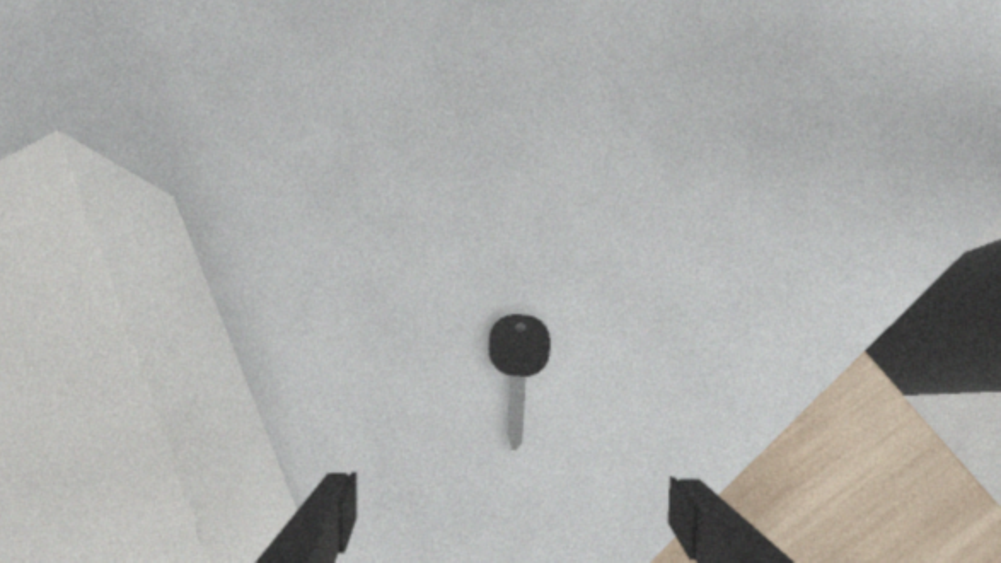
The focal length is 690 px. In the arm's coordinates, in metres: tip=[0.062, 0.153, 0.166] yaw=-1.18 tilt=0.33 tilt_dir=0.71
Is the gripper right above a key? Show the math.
Key: pixel (519, 362)
Where the gripper would land: (526, 459)
Error right in the image ≈ -0.002 m
Error up in the image ≈ 0.038 m
Image right, in the arm's axes = (cos(yaw), sin(yaw)) = (cos(-1.18), sin(-1.18)) = (0.381, -0.925)
Image up, in the arm's axes = (-sin(yaw), cos(yaw)) = (0.925, 0.381)
Move = error right × image right + error up × image up = -0.002 × (0.381, -0.925) + 0.038 × (0.925, 0.381) = (0.034, 0.016) m
Target = tip + move = (0.062, 0.153) + (0.034, 0.016) = (0.096, 0.169) m
Length of the move = √(0.034² + 0.016²) = 0.038 m
Lined up (within 0.02 m)? 0.038 ≥ 0.02, so no
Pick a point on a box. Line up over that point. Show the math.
Box: pixel (84, 371)
Where the gripper would land: (526, 459)
Error right in the image ≈ -0.135 m
Error up in the image ≈ 0.029 m
Image right, in the arm's axes = (cos(yaw), sin(yaw)) = (cos(-1.18), sin(-1.18)) = (0.381, -0.925)
Image up, in the arm's axes = (-sin(yaw), cos(yaw)) = (0.925, 0.381)
Move = error right × image right + error up × image up = -0.135 × (0.381, -0.925) + 0.029 × (0.925, 0.381) = (-0.025, 0.136) m
Target = tip + move = (0.062, 0.153) + (-0.025, 0.136) = (0.037, 0.289) m
Length of the move = √((-0.025)² + 0.136²) = 0.138 m
Lined up to begin with (within 0.02 m)? 0.138 ≥ 0.02, so no
